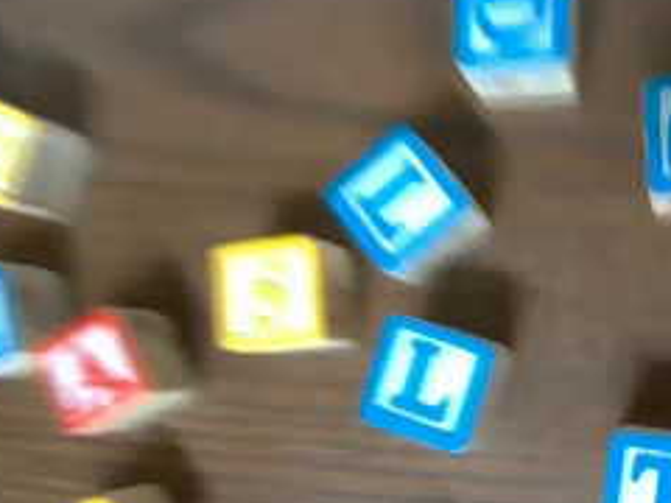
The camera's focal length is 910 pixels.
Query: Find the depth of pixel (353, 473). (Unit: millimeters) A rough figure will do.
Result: It's about 275 mm away.
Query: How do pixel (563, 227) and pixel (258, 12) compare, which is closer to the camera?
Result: Pixel (563, 227) is the nearer one.
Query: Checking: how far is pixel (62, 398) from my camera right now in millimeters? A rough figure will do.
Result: The depth is 279 mm.
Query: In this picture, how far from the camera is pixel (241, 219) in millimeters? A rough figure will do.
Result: Approximately 300 mm.
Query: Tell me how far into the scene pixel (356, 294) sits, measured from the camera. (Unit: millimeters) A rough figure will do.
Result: About 282 mm from the camera.
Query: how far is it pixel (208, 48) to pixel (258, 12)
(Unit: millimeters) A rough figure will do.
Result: ~21 mm
